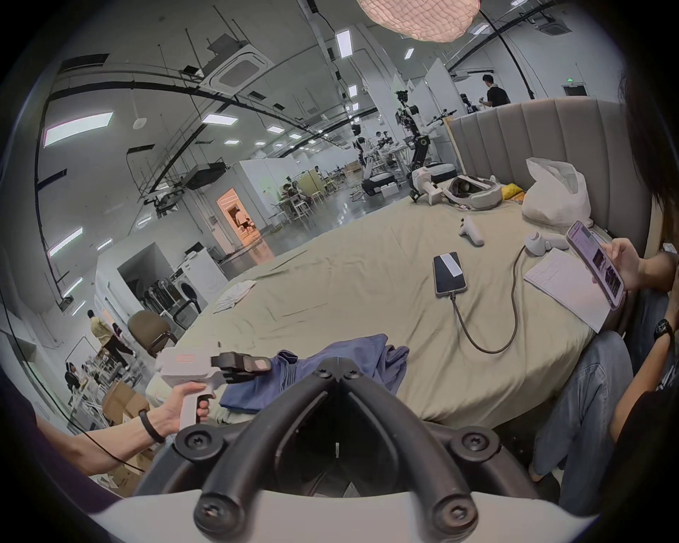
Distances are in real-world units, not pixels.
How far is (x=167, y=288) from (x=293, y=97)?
8.44 meters

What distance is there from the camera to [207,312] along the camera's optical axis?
1105mm

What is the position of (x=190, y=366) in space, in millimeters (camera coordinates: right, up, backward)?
(-271, -171, -270)

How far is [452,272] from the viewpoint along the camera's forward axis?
439 millimetres

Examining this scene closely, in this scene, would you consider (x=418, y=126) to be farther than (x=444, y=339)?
Yes

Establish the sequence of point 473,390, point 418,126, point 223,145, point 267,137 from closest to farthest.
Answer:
point 473,390 < point 418,126 < point 223,145 < point 267,137

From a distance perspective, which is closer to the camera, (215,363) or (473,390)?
(473,390)

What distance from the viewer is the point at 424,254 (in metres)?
0.56

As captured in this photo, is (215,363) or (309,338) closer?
(215,363)

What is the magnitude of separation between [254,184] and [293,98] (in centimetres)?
375.9

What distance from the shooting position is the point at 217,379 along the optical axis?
29.3 centimetres

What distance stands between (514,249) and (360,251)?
0.54 metres

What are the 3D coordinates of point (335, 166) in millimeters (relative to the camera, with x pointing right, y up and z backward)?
(-147, 3888, -6771)

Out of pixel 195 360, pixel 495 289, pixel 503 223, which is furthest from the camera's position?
pixel 503 223

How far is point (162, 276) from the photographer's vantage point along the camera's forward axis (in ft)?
18.06

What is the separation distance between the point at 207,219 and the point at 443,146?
312.99 inches

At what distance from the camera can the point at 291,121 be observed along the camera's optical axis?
616.1cm

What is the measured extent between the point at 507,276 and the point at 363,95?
8.09 meters

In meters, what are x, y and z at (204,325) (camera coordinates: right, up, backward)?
(-0.777, -0.304, -0.958)

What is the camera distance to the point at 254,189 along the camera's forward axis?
6446 millimetres

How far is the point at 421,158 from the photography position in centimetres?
234.6

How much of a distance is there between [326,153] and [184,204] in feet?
19.37

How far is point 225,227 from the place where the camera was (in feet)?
22.83
